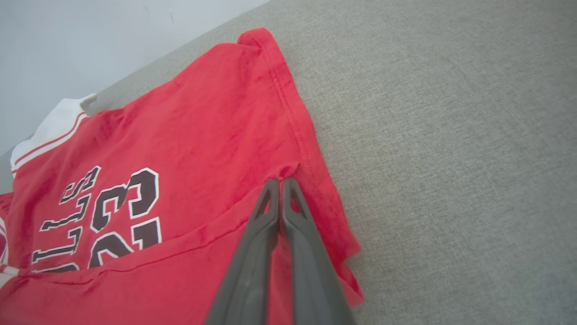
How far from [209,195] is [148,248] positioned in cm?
6.5

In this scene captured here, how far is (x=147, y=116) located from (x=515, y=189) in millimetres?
323

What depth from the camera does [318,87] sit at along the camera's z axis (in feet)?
0.645

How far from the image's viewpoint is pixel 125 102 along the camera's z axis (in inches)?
11.51

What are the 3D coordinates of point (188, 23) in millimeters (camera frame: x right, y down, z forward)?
(-218, -337, 467)

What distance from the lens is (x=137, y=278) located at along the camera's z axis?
0.166 metres

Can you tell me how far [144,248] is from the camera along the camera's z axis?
0.579 feet

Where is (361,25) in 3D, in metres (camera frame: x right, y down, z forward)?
(0.073, -0.155, 0.219)

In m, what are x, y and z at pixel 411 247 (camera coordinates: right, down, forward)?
(0.073, 0.040, 0.130)

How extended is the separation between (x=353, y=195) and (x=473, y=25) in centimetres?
18.8

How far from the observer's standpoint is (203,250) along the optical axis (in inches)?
6.25

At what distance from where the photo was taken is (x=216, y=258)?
0.152 m

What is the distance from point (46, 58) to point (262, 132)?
617mm

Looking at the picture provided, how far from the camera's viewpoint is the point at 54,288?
184 millimetres

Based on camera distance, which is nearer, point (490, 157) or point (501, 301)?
point (501, 301)

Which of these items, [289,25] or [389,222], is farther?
[289,25]

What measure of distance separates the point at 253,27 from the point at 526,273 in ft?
1.167

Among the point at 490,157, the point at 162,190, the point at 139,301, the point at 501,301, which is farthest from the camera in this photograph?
the point at 162,190

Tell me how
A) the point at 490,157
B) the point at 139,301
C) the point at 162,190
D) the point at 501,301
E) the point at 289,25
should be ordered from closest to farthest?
the point at 501,301
the point at 490,157
the point at 139,301
the point at 162,190
the point at 289,25

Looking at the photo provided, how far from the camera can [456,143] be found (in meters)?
0.144

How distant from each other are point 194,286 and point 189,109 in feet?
0.534

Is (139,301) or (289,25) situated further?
(289,25)

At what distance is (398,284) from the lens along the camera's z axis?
126mm
